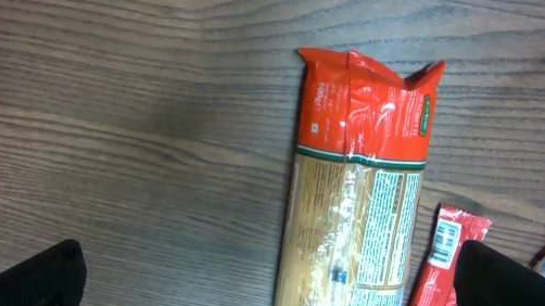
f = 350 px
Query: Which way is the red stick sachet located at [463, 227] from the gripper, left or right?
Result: Right.
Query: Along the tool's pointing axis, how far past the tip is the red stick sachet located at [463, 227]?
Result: 11.9 cm.
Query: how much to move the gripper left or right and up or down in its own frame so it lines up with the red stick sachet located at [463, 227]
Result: 13.7 cm right and 9.2 cm down.
